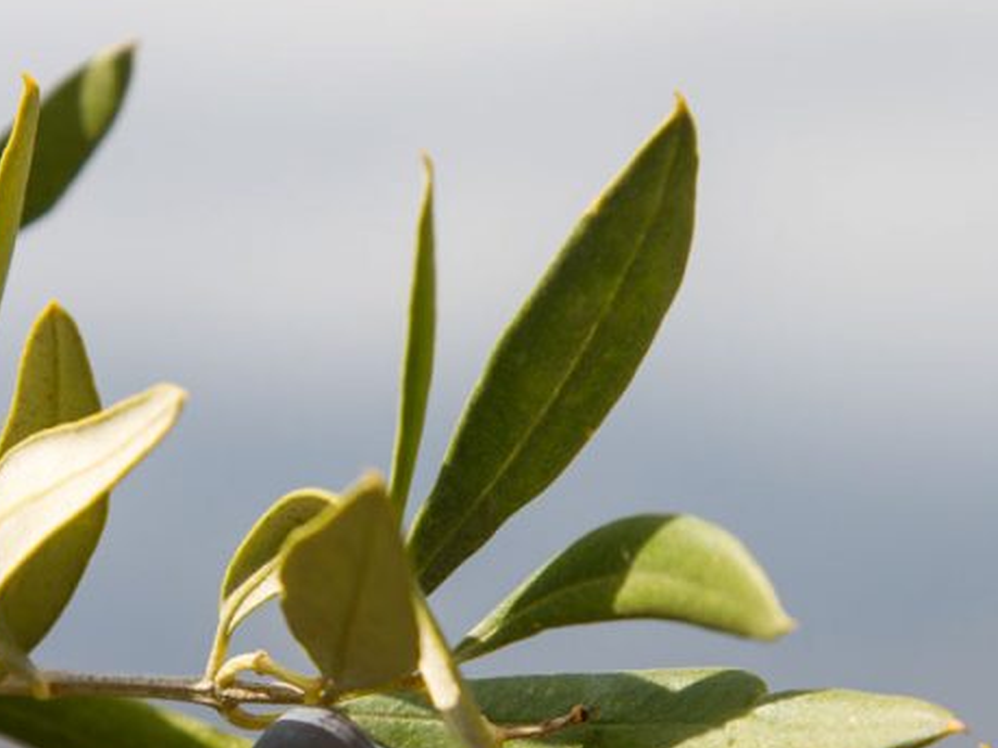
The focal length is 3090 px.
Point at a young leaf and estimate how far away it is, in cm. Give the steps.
Position in the image: (668, 729)
Endpoints: (344, 707), (953, 733)
Span in pixels = √((953 − 344)² + (733 − 707)²) = 610 px
True span ≈ 4.6 cm
Depth = focal length × true span ÷ span in pixels = 3090 × 4.6 ÷ 610 = 23.3 cm
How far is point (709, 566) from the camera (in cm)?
22.9
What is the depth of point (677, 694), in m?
0.24
